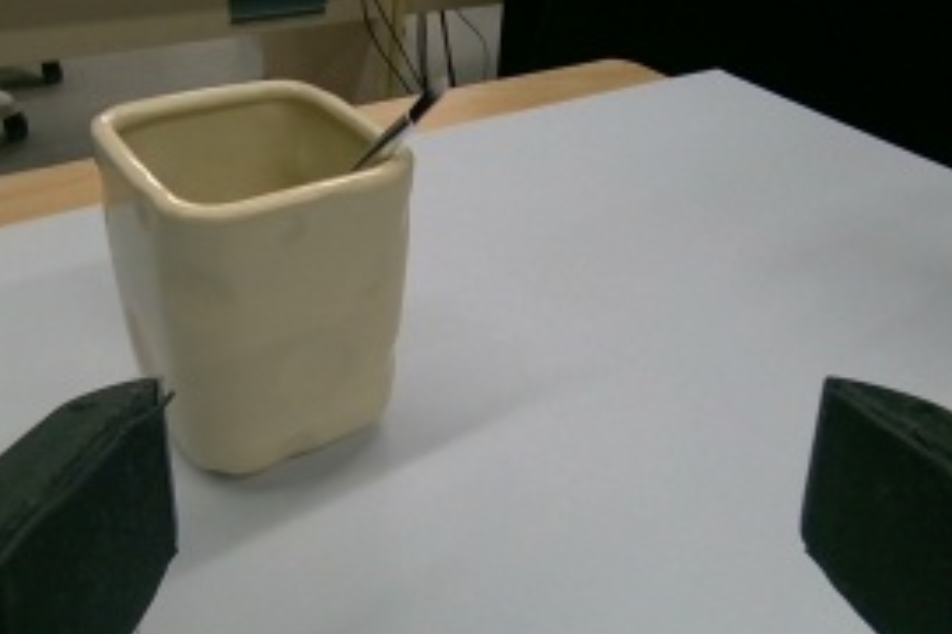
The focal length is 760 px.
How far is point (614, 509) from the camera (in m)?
0.272
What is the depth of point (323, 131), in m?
0.264
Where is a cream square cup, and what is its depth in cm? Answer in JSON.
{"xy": [257, 236], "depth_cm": 20.3}
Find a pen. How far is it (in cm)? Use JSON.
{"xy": [390, 138], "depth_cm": 23.5}
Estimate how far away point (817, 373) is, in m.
0.343
